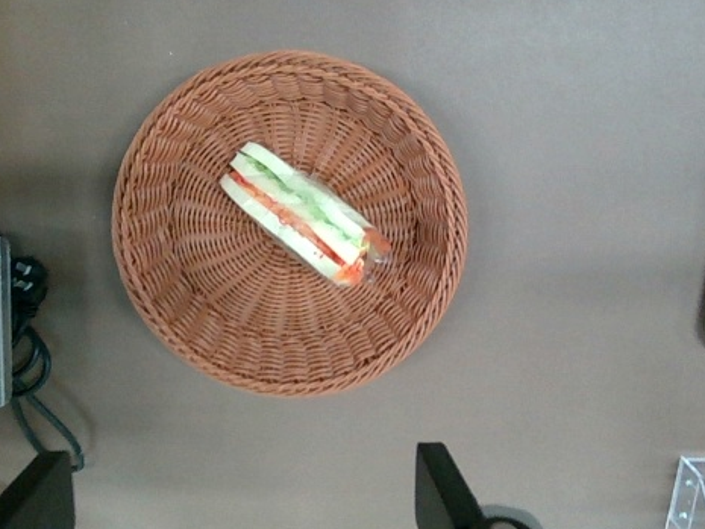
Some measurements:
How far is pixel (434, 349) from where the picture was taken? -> Depth: 579 mm.
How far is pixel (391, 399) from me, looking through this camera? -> 594 mm or so.
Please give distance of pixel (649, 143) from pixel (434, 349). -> Straight line: 269 mm.
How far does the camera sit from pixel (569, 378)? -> Looks like 593 mm.
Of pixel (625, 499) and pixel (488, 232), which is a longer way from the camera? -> Pixel (625, 499), it's more distant.
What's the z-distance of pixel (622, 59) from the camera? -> 504 mm.
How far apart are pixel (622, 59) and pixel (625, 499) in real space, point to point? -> Roughly 449 mm in a straight line.
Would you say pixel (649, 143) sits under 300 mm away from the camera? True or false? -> false
